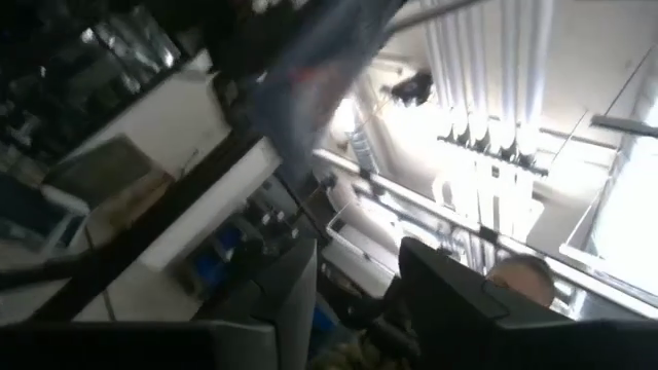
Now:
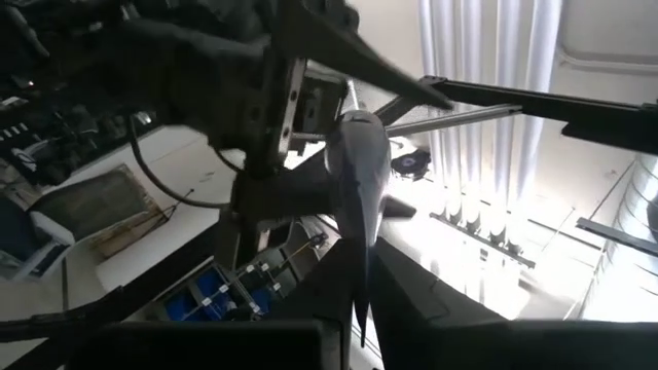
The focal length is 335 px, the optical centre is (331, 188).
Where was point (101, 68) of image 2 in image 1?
moved
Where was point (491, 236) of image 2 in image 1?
[502, 151]
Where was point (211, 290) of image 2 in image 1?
[232, 242]
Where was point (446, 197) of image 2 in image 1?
[452, 119]
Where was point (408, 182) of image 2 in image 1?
[412, 107]
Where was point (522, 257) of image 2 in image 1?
[535, 166]
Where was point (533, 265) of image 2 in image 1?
[546, 173]
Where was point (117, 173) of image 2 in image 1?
[118, 142]
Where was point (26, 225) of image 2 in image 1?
[40, 202]
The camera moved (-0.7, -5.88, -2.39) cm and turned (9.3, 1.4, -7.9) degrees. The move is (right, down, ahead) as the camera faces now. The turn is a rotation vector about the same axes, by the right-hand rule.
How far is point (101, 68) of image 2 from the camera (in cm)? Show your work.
In image 1: it moved, so can't triangulate
Estimated depth ≈ 20.8 cm
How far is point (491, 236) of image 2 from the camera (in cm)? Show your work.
In image 1: (502, 151)
Lens distortion: small
Corrected for the turn = (502, 151) rotated by (-9.3, -1.4, 7.9) degrees = (492, 229)
Disparity in y = 229 - 236 = -7 px, too small to triangulate
Estimated depth ≈ 235.1 cm
